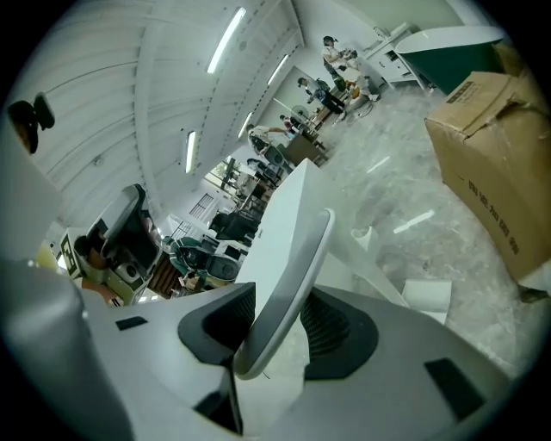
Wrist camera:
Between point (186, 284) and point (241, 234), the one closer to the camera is point (241, 234).
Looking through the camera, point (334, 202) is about one hundred seven centimetres away.
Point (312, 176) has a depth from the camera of one hundred ten centimetres.
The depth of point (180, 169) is three hundred four centimetres.
